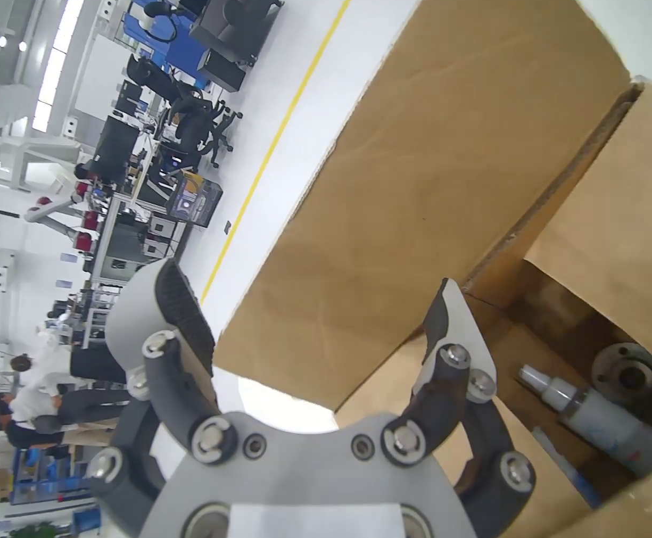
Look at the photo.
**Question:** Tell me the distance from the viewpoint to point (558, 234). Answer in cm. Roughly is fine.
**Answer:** 17

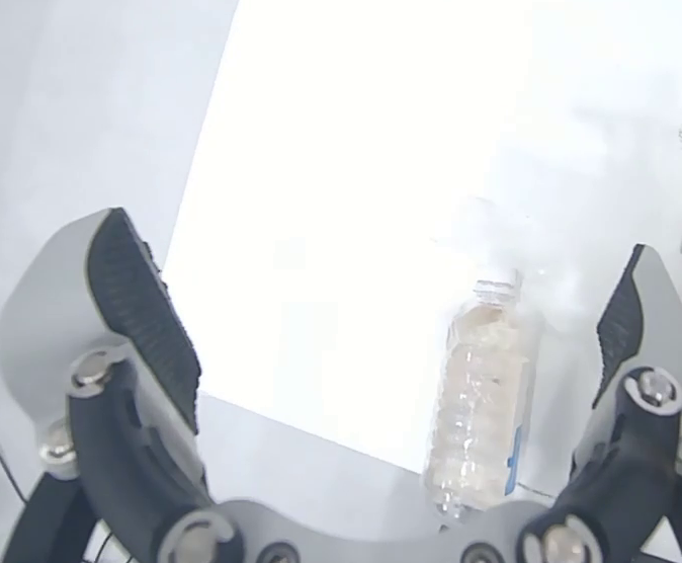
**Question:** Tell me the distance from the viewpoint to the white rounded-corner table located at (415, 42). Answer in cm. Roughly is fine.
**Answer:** 39

